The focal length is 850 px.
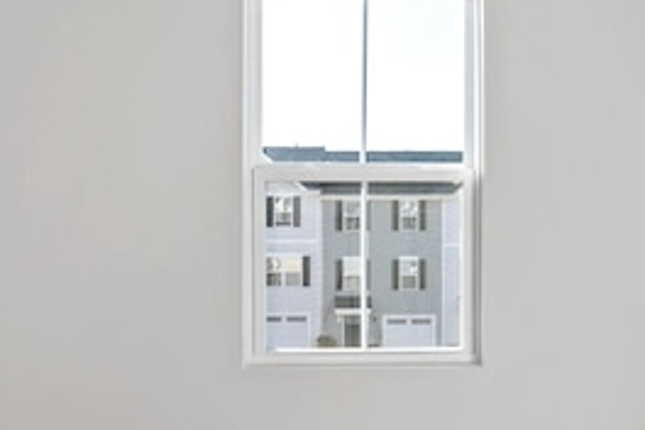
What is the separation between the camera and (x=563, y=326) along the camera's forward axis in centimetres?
318

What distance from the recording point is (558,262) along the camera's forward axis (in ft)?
10.5

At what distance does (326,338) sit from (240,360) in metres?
0.34

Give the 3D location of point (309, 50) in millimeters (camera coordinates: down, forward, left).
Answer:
(-636, 3310, 47)

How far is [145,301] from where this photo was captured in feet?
10.5

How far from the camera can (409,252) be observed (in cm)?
329

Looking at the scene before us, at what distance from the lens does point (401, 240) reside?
3285 mm

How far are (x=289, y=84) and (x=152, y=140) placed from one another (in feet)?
1.83

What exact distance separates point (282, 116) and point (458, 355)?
3.75 feet

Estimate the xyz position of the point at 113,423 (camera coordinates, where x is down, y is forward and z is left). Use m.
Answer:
(0.77, 3.21, 0.77)

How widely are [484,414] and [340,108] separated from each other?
4.23ft

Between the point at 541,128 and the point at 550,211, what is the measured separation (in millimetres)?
317

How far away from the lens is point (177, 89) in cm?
321

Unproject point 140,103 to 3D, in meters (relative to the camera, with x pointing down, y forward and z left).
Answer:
(-0.41, 3.21, 0.67)

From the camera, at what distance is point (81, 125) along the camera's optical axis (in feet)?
10.5

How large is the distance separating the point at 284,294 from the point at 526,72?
1.26 metres

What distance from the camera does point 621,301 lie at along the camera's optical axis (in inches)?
125

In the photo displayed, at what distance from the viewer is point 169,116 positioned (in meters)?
3.21
